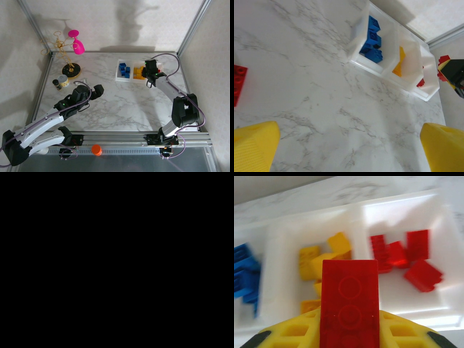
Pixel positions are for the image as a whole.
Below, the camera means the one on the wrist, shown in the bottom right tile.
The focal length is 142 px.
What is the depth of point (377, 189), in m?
0.306
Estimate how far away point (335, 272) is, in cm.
7.7
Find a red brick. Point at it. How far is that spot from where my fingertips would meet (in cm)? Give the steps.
Where the fingertips would meet: at (349, 317), depth ≈ 9.3 cm
Red brick: at (349, 298), depth ≈ 7.3 cm
Forward = object depth − fingertip depth = 7.3 − 9.3 = -2.0 cm
Right of the fingertips ≈ 0.0 cm
Down from the fingertips ≈ -1.8 cm
Total distance = √(forward² + right² + down²) = √((-2.0)² + 0.0² + (-1.8)²) = 2.7 cm
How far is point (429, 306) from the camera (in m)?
0.212
